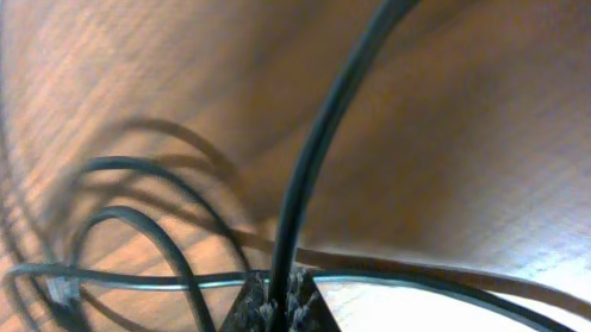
Q1. distance from camera to the spot at pixel column 104, row 292?
Options: 73.1 centimeters | 16.3 centimeters | 154.6 centimeters | 34.6 centimeters
A1. 16.3 centimeters

Q2. need distance the spot at pixel column 141, row 18 to the spot at pixel column 5, row 199
Options: 11.9 centimeters | 24.8 centimeters | 5.7 centimeters
A2. 11.9 centimeters

Q3. Is it the spot at pixel column 304, row 123 or the spot at pixel column 576, row 144 that's closer to the camera?
Options: the spot at pixel column 304, row 123 | the spot at pixel column 576, row 144
A3. the spot at pixel column 576, row 144

